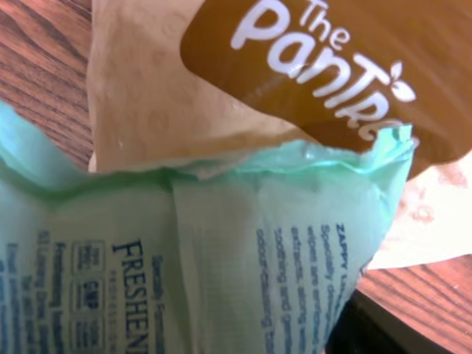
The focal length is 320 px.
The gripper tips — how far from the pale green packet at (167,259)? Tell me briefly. The pale green packet at (167,259) is located 1.6 inches from the end effector's fingertips.
